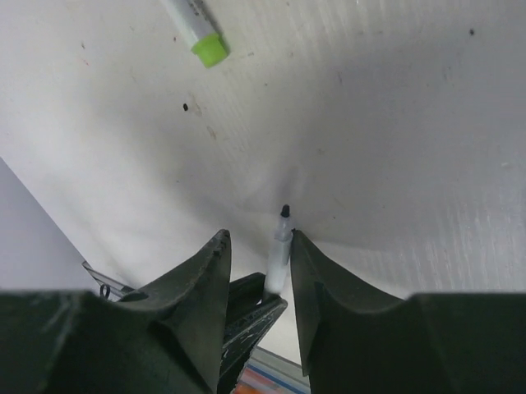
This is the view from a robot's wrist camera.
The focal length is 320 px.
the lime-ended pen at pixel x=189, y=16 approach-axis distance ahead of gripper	2.9 cm
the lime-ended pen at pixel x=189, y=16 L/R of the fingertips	left
